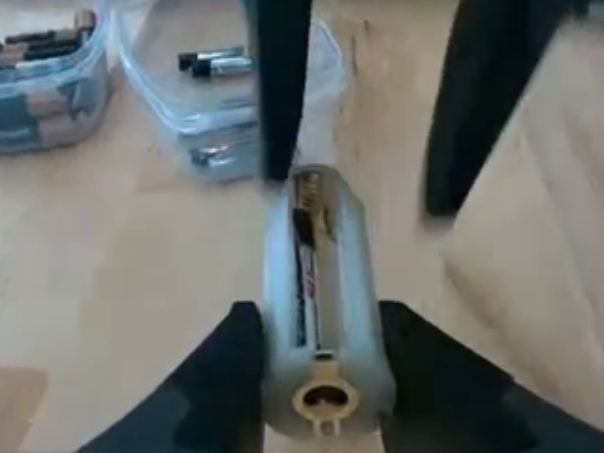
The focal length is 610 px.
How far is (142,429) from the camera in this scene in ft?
0.204

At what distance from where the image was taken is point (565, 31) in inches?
16.08

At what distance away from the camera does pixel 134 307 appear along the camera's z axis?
0.228 metres

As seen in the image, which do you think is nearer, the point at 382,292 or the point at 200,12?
the point at 382,292

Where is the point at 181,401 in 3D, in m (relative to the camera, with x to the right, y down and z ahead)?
(-0.014, 0.020, 0.068)

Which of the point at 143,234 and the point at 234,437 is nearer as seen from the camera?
the point at 234,437

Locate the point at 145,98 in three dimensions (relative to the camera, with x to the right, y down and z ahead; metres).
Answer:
(-0.085, -0.069, 0.323)

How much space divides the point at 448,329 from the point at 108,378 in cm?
12.1

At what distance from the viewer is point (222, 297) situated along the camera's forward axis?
0.232 metres

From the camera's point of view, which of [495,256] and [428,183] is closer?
[428,183]

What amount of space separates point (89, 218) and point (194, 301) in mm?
71

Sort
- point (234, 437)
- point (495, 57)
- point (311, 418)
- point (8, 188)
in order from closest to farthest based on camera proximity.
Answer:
point (234, 437)
point (311, 418)
point (495, 57)
point (8, 188)

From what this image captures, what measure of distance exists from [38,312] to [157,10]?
285 millimetres

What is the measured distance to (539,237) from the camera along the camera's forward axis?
25.9 centimetres

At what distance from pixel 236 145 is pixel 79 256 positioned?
88 millimetres

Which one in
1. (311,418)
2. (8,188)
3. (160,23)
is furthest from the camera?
(160,23)

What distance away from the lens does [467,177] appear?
12.1cm

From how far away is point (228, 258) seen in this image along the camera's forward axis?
0.248 meters

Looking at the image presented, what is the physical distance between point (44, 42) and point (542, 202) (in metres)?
0.296

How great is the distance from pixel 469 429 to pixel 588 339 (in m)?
0.176

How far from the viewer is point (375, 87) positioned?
0.353m

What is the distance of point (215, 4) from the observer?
1.457ft

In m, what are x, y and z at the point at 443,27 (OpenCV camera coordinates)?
(0.094, -0.134, 0.415)
